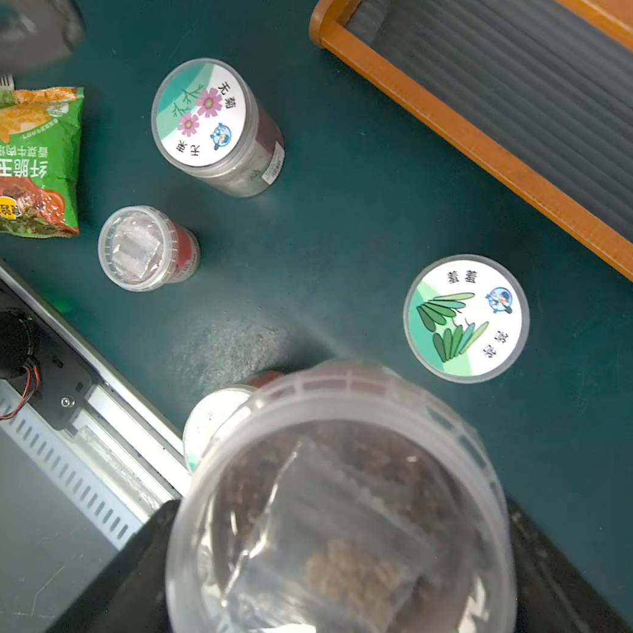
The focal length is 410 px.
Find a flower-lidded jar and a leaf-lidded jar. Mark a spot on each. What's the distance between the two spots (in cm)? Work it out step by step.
Flower-lidded jar: at (216, 124), depth: about 31.3 cm
Leaf-lidded jar: at (467, 318), depth: about 28.2 cm
Difference in the image plane: about 22.9 cm
Depth difference = 31.3 - 28.2 = 3.1 cm
Straight-line distance = sqrt(difference in the image plane^2 + depth difference^2) = sqrt(22.9^2 + 3.1^2) = 23.1 cm
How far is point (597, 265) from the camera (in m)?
0.35
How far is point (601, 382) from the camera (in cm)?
34.6
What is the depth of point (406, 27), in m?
0.38
